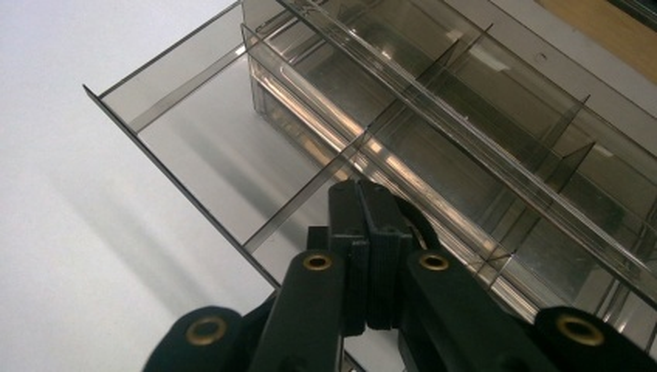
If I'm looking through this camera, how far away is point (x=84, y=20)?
Roughly 24.2 cm from the viewpoint.

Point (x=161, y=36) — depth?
About 24.4 cm.

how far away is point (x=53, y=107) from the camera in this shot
Roughly 21.4 cm.

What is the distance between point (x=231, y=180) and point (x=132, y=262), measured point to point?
Looks like 7.1 cm.

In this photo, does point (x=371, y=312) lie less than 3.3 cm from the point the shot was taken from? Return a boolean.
false

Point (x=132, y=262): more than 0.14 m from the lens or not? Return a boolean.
true

